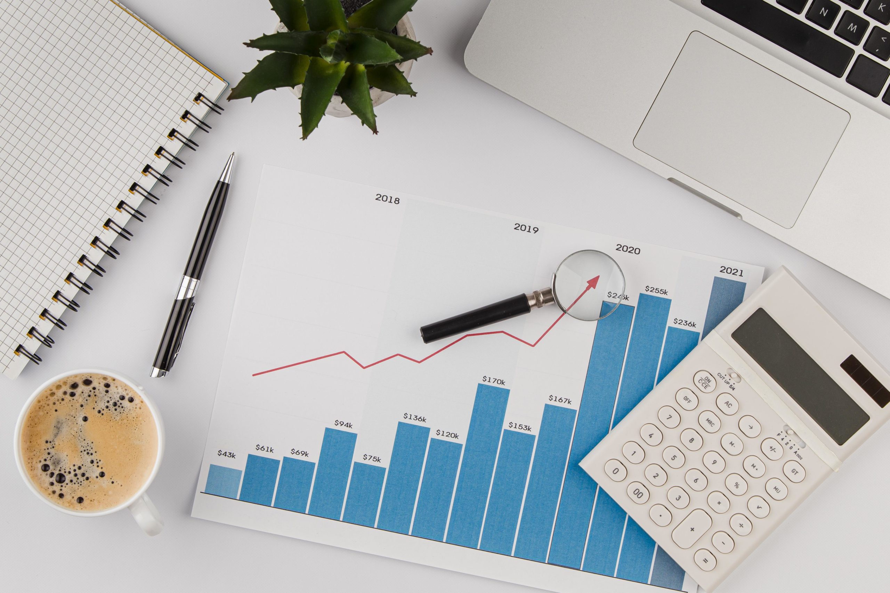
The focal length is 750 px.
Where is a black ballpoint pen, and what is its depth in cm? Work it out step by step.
Location: (192, 276)
Endpoints: (158, 375), (233, 153)
Size in the image = √((233 - 158)² + (375 - 153)²) = 234 px
Actual size ≈ 13.9 cm
Depth = focal length × actual size / size in the image = 750 × 13.9 / 234 = 44.6 cm
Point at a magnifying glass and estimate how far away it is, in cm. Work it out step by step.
Location: (564, 290)
Endpoints: (420, 334), (623, 274)
Size in the image = √((623 - 420)² + (334 - 274)²) = 212 px
Actual size ≈ 12.5 cm
Depth = focal length × actual size / size in the image = 750 × 12.5 / 212 = 44.2 cm
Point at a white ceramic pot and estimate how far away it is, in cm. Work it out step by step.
Location: (375, 92)
Endpoints: (298, 98), (415, 39)
Size in the image = √((415 - 298)² + (98 - 39)²) = 131 px
Actual size ≈ 7.0 cm
Depth = focal length × actual size / size in the image = 750 × 7.0 / 131 = 40.1 cm
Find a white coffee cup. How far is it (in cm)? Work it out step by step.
Location: (139, 497)
Endpoints: (41, 385), (162, 527)
Size in the image = √((162 - 41)² + (527 - 385)²) = 187 px
Actual size ≈ 10.2 cm
Depth = focal length × actual size / size in the image = 750 × 10.2 / 187 = 40.9 cm
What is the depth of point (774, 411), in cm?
43.2
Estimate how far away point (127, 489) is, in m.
0.415
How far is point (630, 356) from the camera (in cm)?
45.0
